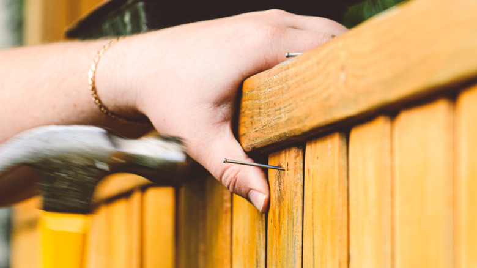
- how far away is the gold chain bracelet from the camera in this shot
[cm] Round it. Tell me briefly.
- It's roughly 55 cm from the lens.
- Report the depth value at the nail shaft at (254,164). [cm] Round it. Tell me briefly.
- Its depth is about 45 cm.
